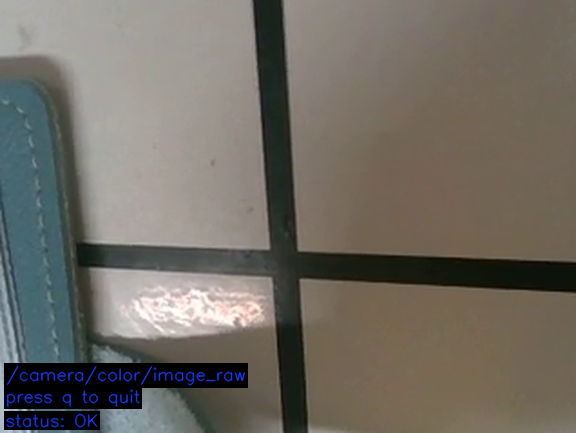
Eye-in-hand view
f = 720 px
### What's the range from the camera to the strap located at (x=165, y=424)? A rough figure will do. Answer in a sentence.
I'd estimate 4 inches.

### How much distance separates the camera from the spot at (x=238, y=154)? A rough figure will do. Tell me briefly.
Close to 4 inches.

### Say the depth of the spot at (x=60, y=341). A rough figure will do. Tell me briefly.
4 inches.

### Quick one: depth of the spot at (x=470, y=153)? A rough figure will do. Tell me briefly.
Roughly 3 inches.

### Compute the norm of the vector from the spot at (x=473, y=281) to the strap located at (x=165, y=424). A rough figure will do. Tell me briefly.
approx 2 inches

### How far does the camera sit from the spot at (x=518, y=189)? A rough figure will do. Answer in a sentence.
The depth is 3 inches.

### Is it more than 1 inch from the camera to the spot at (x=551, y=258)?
Yes

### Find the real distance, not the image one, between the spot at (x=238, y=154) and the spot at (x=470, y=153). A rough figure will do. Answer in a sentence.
They're about 1 inch apart.

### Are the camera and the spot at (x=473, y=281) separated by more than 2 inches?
Yes

